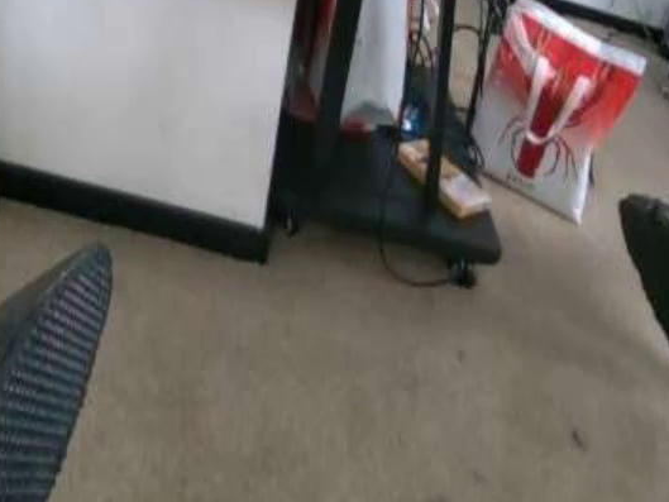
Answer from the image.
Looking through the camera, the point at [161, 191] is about 950mm away.
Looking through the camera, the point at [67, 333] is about 95mm away.
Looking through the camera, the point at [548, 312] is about 1115mm away.
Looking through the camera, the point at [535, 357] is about 1019mm away.
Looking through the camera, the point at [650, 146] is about 1887mm away.
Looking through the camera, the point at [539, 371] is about 1002mm away.
